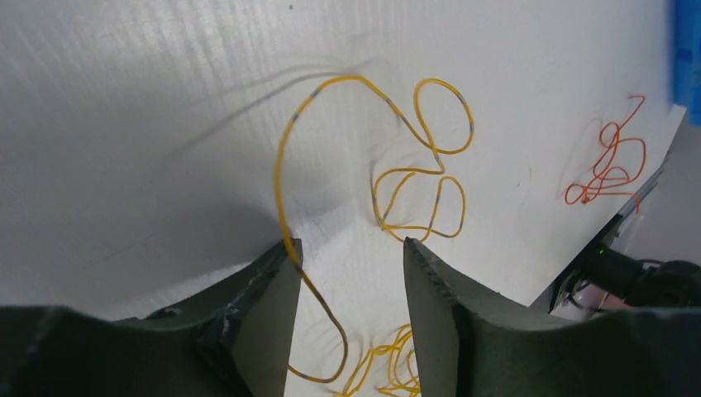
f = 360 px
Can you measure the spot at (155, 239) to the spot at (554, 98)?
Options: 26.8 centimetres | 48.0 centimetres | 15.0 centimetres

26.8 centimetres

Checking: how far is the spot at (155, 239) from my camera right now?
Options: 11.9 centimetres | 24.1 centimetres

11.9 centimetres

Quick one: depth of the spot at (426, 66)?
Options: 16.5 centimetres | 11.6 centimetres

16.5 centimetres

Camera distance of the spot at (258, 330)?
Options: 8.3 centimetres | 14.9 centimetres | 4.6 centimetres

8.3 centimetres

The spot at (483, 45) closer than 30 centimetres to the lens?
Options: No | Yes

Yes

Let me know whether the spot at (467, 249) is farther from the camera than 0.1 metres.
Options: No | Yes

Yes

